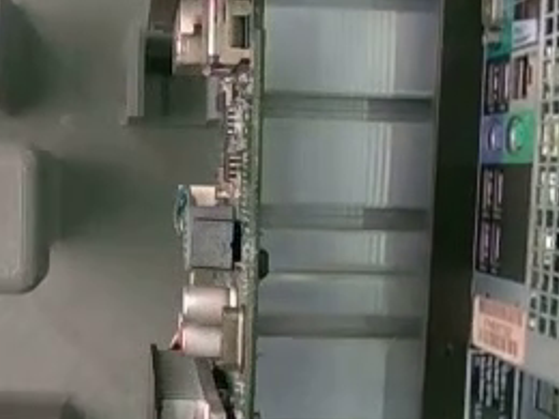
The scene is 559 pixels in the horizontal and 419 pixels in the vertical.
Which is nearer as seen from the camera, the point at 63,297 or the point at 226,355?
the point at 226,355

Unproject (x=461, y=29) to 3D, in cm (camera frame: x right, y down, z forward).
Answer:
(6.0, -6.1, 29.9)

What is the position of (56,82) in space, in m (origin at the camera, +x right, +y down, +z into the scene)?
(-0.077, -0.044, 0.289)

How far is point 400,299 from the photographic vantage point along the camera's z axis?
318 millimetres

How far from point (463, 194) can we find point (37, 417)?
6.45 inches

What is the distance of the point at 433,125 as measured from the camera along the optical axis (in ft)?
0.997

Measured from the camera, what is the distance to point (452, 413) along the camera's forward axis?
1.007 ft

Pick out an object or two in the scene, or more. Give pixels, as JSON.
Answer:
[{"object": "gpu", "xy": [235, 198]}]

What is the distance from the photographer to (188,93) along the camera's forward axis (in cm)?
29.2

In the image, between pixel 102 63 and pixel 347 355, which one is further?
pixel 347 355

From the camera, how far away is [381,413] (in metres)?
0.318

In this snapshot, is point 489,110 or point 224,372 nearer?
point 224,372

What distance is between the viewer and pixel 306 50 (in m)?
0.309

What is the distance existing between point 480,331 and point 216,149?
0.359ft

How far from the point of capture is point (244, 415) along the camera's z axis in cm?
13.0

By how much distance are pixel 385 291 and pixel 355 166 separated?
4.7 cm

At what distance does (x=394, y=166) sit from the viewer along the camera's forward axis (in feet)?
1.036

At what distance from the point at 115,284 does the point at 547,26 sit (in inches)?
6.34
